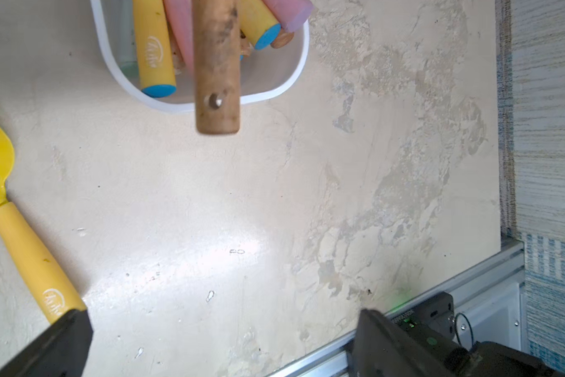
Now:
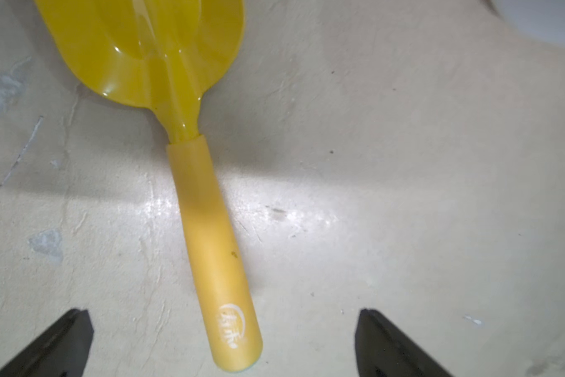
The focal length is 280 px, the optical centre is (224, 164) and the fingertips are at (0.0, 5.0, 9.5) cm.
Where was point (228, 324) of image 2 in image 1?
[51, 301]
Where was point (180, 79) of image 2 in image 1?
out of view
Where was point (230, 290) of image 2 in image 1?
[49, 281]
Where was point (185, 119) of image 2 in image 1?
out of view
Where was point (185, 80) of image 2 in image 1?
out of view
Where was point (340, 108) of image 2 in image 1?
[93, 162]
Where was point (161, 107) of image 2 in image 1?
out of view
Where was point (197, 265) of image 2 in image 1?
[25, 276]
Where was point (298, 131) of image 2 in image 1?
[74, 181]
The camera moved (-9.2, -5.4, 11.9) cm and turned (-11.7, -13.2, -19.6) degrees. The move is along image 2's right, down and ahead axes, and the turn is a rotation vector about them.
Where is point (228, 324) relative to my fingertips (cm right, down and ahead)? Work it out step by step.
In image 1: (51, 301)
Lens distortion: small
Corrected for the turn = (51, 301) rotated by (11.7, 13.2, 19.6) degrees = (115, 182)
Shift in y = 182 − 324 = -142 px
Pixels from centre = 182 − 164 = 18 px
Depth = (focal length × move down − pixels from centre × move ahead) / shift = (280 × (-5.4) − 18 × 11.9) / (-142) = (-1512 − 214.2) / (-142) = -1726.2 / (-142) = 12.2 cm
Right of the camera ≈ 0.2 cm
Down from the camera ≈ 6.6 cm
Offset = (right, down, depth) − fingertips = (0.2, 6.6, 12.2) − (0.0, 5.0, 9.5) = (0.2, 1.6, 2.7) cm
Between the fingers? no
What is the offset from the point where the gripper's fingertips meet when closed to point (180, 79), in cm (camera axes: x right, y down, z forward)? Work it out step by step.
In image 1: out of view, so can't triangulate
Depth ≈ 11.0 cm
Right of the camera ≈ -1.7 cm
Down from the camera ≈ -3.1 cm
Offset = (right, down, depth) − fingertips = (-1.7, -3.1, 11.0) − (0.0, 5.0, 9.5) = (-1.7, -8.1, 1.5) cm
Between the fingers? no
